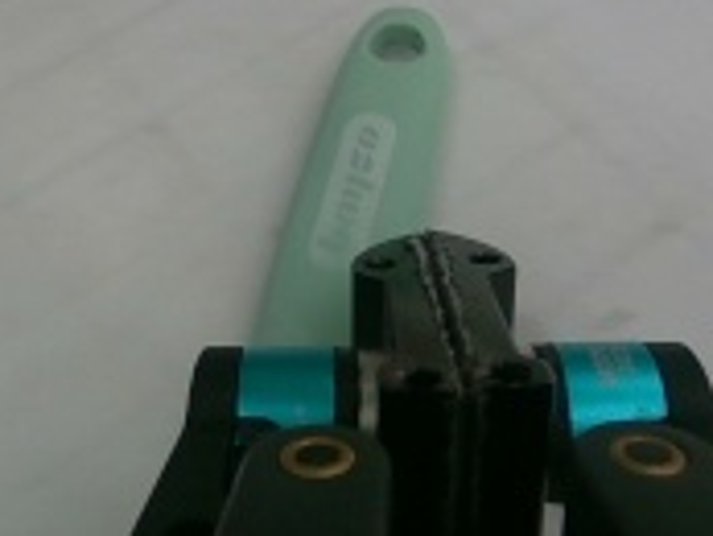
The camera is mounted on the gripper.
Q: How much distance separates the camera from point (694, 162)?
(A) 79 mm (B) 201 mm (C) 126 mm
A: C
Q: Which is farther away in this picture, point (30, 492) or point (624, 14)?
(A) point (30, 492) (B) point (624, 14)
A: B
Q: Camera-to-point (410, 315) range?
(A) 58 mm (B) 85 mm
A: B
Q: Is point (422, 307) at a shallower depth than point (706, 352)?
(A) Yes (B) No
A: A
